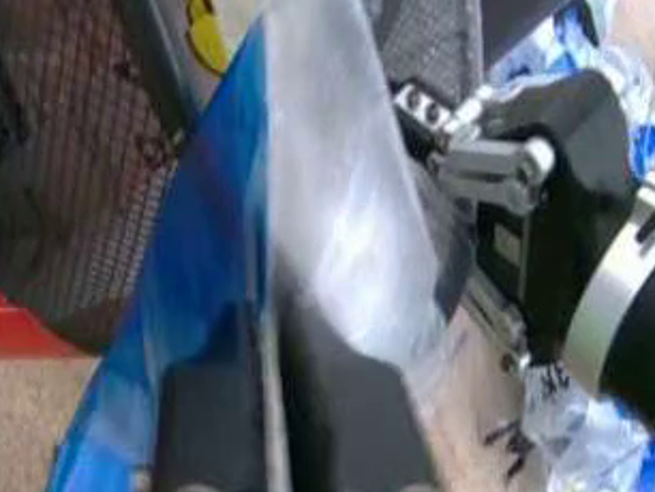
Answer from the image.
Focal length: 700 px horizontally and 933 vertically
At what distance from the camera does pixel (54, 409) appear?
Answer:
18.8in
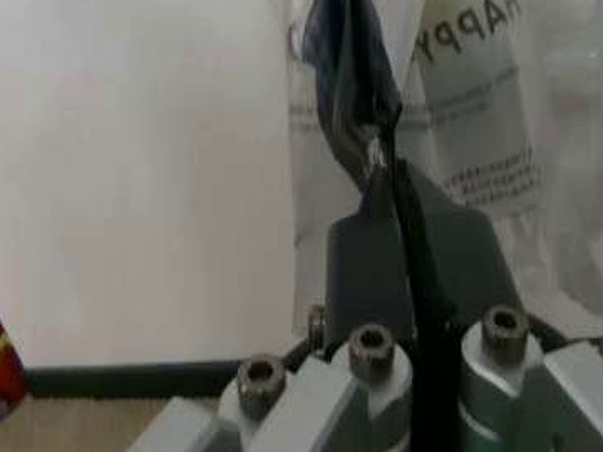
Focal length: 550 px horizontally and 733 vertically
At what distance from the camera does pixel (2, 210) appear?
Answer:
32.7in
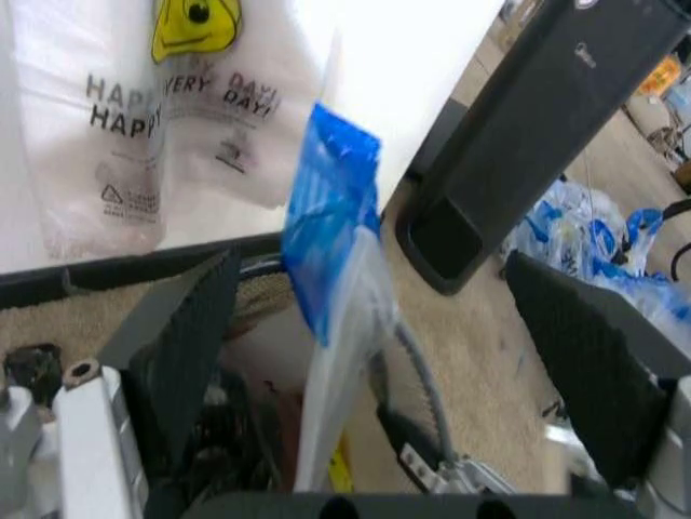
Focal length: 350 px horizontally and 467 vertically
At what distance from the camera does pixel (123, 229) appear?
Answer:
13.9in
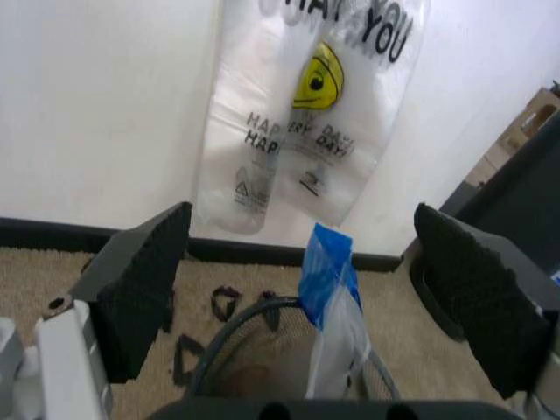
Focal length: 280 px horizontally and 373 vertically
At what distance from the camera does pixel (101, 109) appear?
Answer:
14.9in
